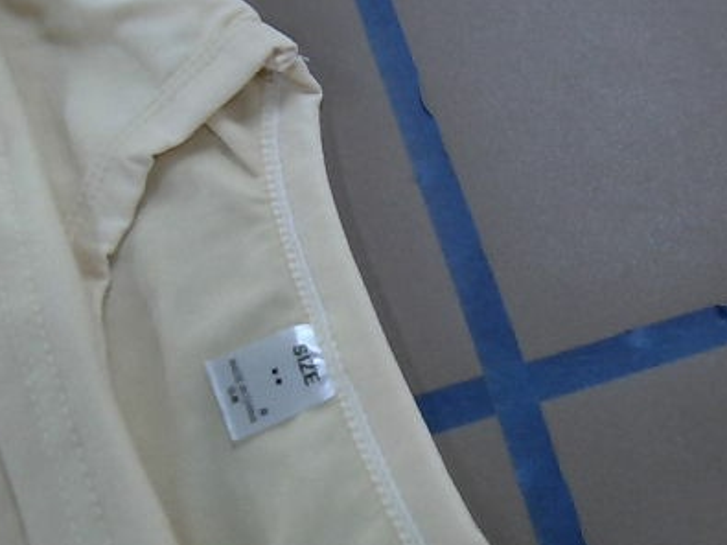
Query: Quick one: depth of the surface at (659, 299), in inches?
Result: Its depth is about 7.6 inches.
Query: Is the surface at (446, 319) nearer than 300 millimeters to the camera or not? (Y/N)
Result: Y.
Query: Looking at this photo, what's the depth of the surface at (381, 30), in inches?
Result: Depth: 9.5 inches.
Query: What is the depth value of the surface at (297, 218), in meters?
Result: 0.218 meters, roughly.
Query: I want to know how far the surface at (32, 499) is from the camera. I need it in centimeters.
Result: The depth is 19.6 centimeters.
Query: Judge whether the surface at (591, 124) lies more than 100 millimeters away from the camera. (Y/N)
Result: Y.
